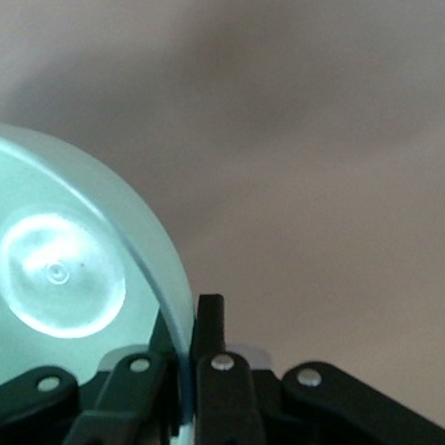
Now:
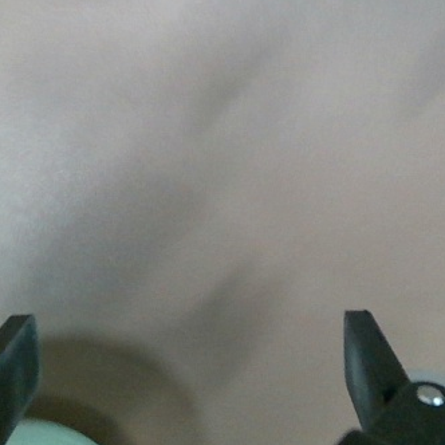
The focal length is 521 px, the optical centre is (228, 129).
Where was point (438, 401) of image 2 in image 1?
on the gripper
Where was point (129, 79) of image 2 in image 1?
[29, 43]
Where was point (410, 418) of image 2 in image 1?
on the gripper
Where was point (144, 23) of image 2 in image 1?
[50, 6]
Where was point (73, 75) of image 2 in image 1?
out of view
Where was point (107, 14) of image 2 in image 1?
out of view
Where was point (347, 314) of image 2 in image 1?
on the gripper
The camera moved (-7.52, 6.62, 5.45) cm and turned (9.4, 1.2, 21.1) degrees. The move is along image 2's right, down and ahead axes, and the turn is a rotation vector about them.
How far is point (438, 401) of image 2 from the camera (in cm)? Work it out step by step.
In image 1: it moves with the camera, so can't triangulate
Depth ≈ 10.1 cm
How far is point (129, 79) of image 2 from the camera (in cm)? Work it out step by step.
In image 1: (29, 43)
Lens distortion: small
With the camera's turn undone = (29, 43) rotated by (-9.4, -1.2, -21.1) degrees = (15, 207)
Shift in y = 207 - 79 = 128 px
Pixels from centre = 207 - 129 = 78 px
Depth = (focal length · move down - pixels from centre · move ahead) / shift = (521 · 6.62 - 78 · 5.45) / 128 = (3449.02 - 425.1) / 128 = 3023.92 / 128 = 23.6 cm
